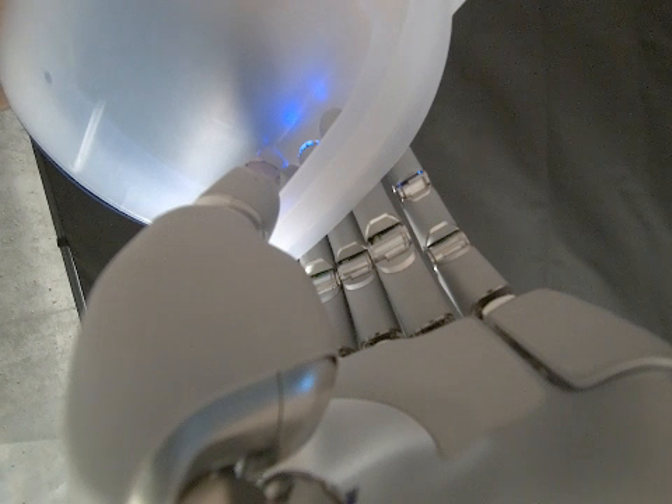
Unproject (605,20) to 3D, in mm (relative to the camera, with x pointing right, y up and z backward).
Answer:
(347, 273, -402)

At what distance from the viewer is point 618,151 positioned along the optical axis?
1.345 feet

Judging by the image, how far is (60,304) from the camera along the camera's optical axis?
0.92 m

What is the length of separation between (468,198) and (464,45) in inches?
8.01

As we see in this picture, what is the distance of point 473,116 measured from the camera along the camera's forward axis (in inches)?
18.36

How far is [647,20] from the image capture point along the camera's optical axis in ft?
1.27

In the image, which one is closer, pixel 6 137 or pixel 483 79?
pixel 483 79

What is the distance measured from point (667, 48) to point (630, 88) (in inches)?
2.01

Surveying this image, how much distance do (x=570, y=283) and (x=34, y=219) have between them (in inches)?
48.94

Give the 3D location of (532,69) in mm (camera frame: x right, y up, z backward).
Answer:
(274, 233, -435)

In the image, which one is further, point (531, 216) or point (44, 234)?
point (44, 234)

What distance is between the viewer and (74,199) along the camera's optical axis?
33.67 inches

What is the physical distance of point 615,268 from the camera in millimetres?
421

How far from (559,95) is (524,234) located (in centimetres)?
17.8

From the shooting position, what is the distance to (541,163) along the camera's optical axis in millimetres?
441

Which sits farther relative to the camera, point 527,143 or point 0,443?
point 0,443

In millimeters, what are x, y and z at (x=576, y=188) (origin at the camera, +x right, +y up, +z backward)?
(333, 81, -429)

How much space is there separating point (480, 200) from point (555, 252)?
12.3 cm

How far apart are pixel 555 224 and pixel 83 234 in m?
1.09

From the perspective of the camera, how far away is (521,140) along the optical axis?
0.45 meters

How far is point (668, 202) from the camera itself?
0.40 meters
